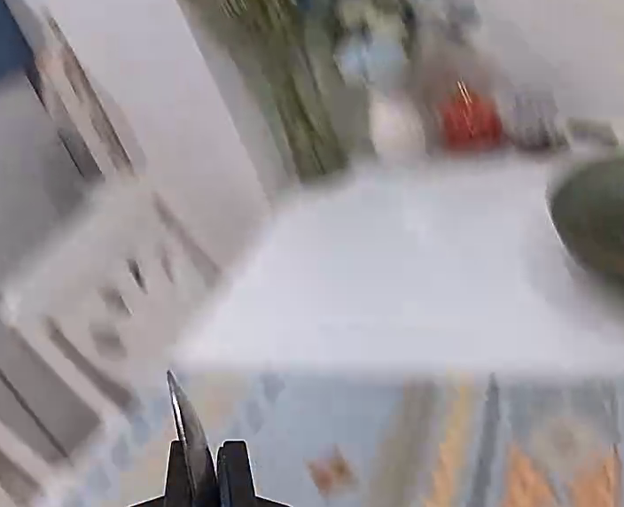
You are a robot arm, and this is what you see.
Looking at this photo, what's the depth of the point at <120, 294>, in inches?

28.7 inches

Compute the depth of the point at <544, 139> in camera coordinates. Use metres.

0.820 metres

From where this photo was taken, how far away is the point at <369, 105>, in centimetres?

95.1 centimetres

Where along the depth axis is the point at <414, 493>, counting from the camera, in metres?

0.391 metres

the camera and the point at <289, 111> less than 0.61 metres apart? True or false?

False

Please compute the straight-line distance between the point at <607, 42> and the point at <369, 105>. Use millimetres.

445 millimetres

